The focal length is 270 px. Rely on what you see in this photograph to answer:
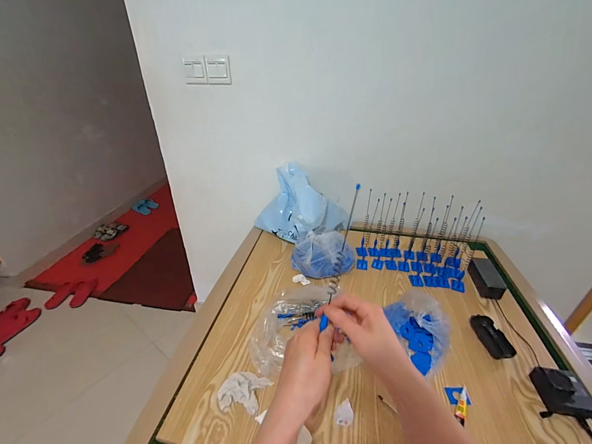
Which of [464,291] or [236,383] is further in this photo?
[464,291]

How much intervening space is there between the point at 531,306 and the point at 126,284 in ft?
7.729

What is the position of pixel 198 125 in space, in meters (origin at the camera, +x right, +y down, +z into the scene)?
(-0.405, -0.403, 1.143)

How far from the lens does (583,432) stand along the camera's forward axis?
1.693 feet

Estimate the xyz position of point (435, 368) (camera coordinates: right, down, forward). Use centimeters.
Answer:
(30.8, 32.4, 60.6)

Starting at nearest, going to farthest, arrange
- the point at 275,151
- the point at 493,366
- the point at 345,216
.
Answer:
the point at 493,366, the point at 345,216, the point at 275,151

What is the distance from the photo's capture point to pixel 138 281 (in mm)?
2089

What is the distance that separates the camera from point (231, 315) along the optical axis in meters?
0.725

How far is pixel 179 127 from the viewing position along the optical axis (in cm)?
115.0

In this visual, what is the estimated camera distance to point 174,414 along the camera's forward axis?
1.743 ft

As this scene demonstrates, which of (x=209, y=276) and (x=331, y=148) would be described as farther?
(x=209, y=276)

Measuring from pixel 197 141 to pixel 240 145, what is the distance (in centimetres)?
18.7

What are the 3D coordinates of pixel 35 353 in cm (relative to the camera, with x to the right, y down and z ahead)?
(-156.8, 79.3, 165.2)

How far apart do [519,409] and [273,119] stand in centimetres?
110.2

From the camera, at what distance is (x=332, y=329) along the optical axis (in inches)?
14.30

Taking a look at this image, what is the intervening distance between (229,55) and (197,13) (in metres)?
0.148

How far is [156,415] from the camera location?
1.749ft

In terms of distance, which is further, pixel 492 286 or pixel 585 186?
pixel 585 186

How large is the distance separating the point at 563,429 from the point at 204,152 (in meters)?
1.359

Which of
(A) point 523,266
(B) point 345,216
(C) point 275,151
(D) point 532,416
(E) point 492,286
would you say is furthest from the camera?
(A) point 523,266

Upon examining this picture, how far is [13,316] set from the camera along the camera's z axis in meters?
1.720

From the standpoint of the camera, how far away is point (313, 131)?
44.10 inches

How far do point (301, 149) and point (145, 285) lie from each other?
1.681 m
